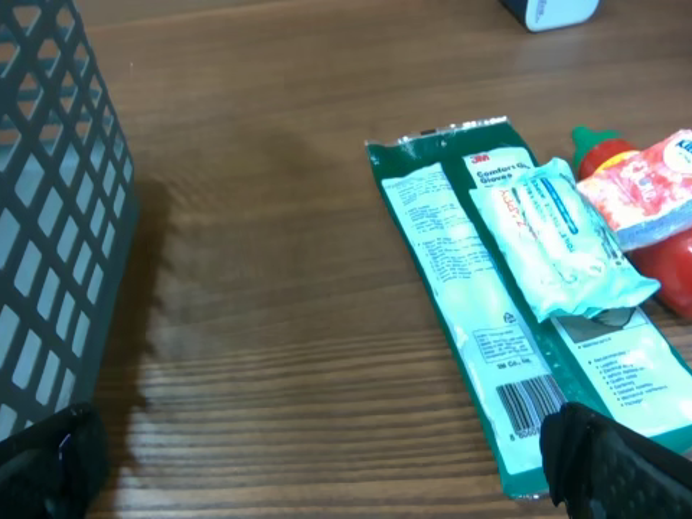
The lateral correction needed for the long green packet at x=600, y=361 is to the right.
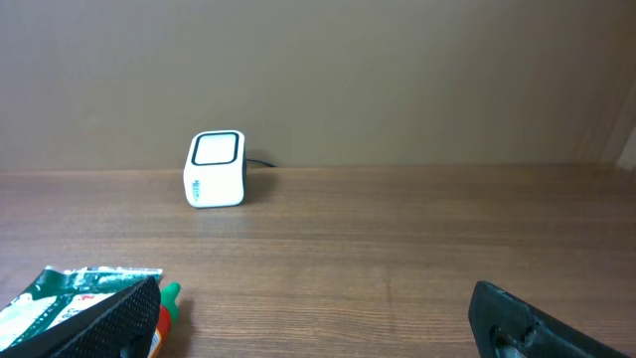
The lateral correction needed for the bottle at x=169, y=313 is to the left.
